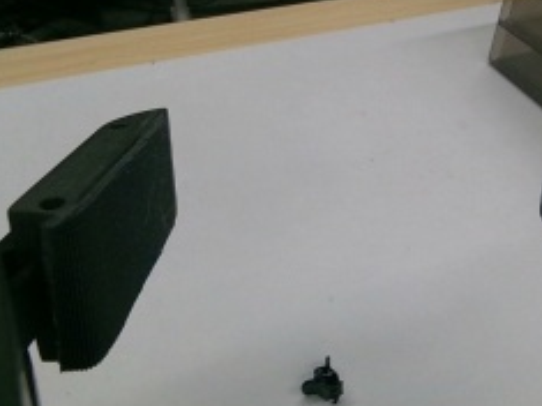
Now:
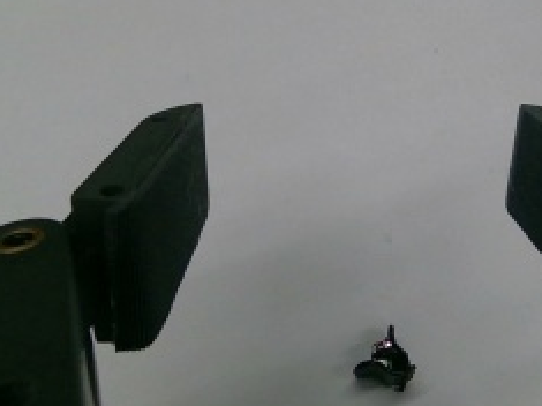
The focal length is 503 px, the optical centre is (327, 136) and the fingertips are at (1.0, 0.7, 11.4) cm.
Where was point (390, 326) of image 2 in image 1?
[327, 356]
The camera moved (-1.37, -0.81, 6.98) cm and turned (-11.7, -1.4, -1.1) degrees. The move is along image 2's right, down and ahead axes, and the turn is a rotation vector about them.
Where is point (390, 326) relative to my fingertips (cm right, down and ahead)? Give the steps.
Same point in image 1: (327, 356)
Lens distortion: small
Corrected for the turn = (327, 356) rotated by (11.7, 1.4, 1.1) degrees = (336, 242)
Parallax in y = 242 - 326 = -84 px
Pixels from centre = 242 - 136 = 106 px
Depth = (focal length * move down - pixels from centre * move ahead) / parallax = (503 * (-0.81) - 106 * 6.98) / (-84) = (-407.43 - 739.88) / (-84) = -1147.31 / (-84) = 13.7 cm
Right of the camera = (x - centre x) * depth / focal length = (390 - 327) * 13.7 / 503 = 1.7 cm
Down from the camera = (y - centre y) * depth / focal length = (326 - 136) * 13.7 / 503 = 5.2 cm
From the fingertips = (right, down, depth) - fingertips = (1.7, 5.2, 13.7) - (1.0, 0.7, 11.4) = (0.7, 4.5, 2.3) cm
Would closing now pinch that exact spot? no
